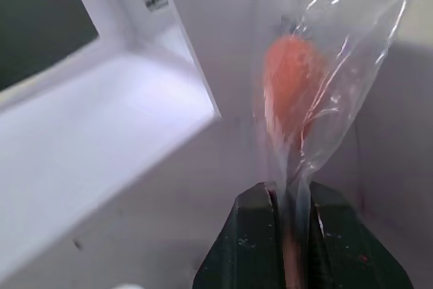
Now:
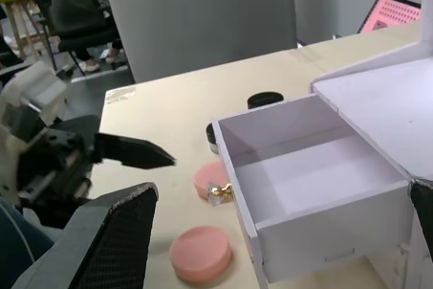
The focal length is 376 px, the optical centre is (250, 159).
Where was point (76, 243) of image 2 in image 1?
on the gripper
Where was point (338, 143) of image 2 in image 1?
hidden
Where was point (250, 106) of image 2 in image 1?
out of view
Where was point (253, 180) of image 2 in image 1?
out of view
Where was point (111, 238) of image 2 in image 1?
on the gripper
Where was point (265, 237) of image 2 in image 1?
out of view
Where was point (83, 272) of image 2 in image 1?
on the gripper
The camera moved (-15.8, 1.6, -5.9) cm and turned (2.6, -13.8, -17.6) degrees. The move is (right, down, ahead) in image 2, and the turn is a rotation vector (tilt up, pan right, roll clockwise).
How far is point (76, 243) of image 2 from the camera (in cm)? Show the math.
In image 1: it moves with the camera, so can't triangulate
Depth ≈ 6.6 cm
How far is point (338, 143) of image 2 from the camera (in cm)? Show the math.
In image 1: hidden, so can't triangulate
Depth ≈ 32.4 cm
